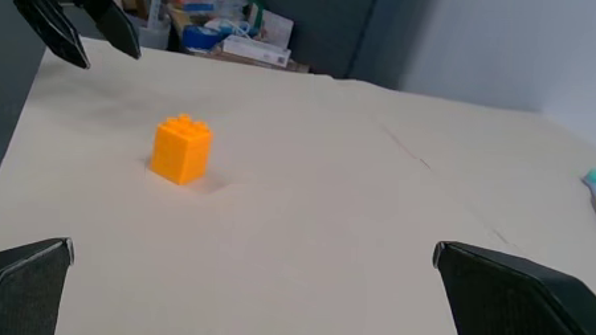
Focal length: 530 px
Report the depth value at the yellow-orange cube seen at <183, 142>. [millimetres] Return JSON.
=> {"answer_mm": 363}
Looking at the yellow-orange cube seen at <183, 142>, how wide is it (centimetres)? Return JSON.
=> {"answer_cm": 4.1}
